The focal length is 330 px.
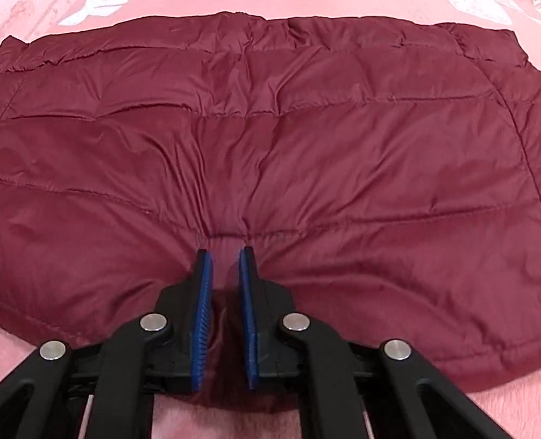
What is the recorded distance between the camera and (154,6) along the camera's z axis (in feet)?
1.175

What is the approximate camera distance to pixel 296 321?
8.4cm

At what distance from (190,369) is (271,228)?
0.262 ft

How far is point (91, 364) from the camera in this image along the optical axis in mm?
68

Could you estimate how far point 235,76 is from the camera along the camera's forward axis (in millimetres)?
190

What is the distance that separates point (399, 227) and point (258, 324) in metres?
0.086

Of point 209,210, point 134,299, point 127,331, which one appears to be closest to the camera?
point 127,331

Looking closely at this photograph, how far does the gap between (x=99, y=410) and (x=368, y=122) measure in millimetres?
172

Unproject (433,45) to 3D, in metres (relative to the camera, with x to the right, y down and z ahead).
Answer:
(0.138, -0.133, 0.217)

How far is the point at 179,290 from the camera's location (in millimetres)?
96

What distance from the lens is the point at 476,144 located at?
6.45 inches

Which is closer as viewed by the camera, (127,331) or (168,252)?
(127,331)

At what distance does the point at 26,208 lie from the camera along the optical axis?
0.445 feet

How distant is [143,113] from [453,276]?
0.179 m

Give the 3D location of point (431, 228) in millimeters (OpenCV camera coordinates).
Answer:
(74, 6, 139)

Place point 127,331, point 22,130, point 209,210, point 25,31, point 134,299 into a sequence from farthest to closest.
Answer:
point 25,31
point 22,130
point 209,210
point 134,299
point 127,331

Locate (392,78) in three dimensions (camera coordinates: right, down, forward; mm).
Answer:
(82, -88, 190)

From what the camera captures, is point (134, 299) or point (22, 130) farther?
point (22, 130)

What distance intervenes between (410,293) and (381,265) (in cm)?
1.7

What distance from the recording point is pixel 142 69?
0.632ft

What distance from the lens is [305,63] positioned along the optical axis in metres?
0.195

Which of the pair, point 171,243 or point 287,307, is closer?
point 287,307

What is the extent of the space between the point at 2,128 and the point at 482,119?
32.4 centimetres
